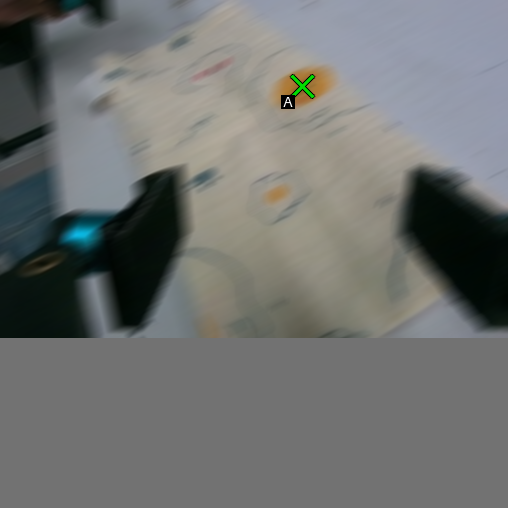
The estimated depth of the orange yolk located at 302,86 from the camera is 7.9 inches.
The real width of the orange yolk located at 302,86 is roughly 1.5 inches.
